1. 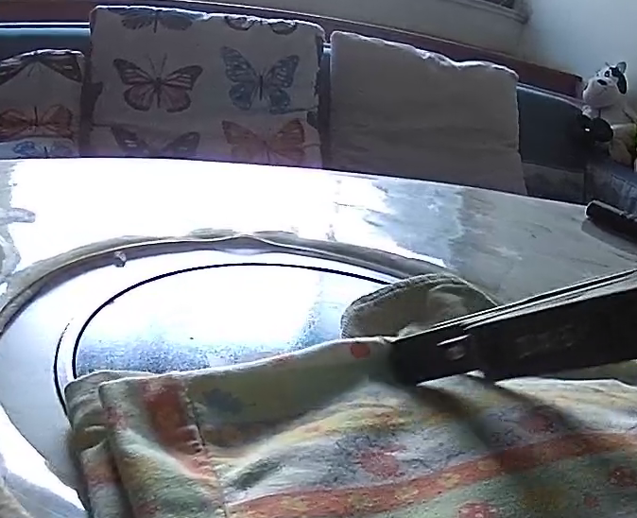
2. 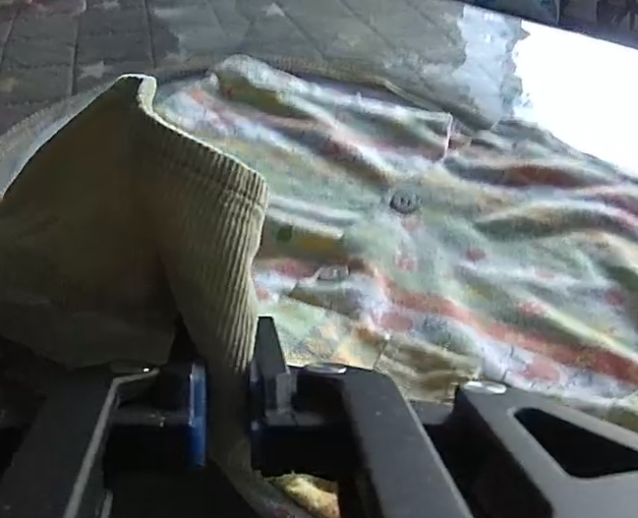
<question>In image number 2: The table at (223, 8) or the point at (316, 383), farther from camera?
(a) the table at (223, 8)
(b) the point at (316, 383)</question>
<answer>a</answer>
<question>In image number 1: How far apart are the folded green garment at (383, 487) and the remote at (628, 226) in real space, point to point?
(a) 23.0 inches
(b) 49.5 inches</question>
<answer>a</answer>
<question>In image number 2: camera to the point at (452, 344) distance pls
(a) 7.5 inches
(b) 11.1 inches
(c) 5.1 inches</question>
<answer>b</answer>
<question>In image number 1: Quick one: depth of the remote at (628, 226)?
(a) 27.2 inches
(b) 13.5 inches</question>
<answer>a</answer>
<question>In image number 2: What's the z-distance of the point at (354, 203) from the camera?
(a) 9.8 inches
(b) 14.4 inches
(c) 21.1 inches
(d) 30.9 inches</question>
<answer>b</answer>
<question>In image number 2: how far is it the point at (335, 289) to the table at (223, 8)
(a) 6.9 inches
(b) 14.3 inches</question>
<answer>b</answer>
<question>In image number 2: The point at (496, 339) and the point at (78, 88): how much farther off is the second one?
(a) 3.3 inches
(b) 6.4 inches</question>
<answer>b</answer>
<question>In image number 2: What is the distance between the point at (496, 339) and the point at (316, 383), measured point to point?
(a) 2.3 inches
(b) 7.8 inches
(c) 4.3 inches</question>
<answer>b</answer>
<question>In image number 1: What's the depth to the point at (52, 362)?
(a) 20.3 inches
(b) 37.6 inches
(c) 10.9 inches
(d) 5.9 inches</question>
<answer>c</answer>
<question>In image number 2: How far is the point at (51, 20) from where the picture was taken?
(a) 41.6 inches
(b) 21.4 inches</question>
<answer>b</answer>
